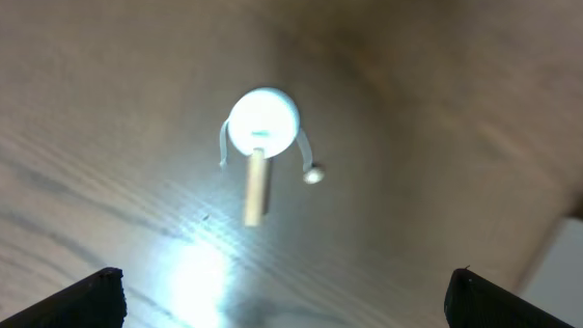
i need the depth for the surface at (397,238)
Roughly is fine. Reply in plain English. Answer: Around 279 millimeters.
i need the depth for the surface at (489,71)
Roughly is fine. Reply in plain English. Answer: Around 265 millimeters.
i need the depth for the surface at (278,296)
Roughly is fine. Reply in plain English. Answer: Around 282 millimeters.
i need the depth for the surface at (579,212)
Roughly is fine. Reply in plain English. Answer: Around 282 millimeters.
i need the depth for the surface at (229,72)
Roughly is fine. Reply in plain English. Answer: Around 258 millimeters.
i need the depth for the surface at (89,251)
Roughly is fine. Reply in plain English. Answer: Around 272 millimeters.
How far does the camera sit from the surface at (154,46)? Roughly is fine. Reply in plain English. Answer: About 253 millimeters.
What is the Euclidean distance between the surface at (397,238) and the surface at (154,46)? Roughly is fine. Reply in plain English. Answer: It comes to 246 millimeters.
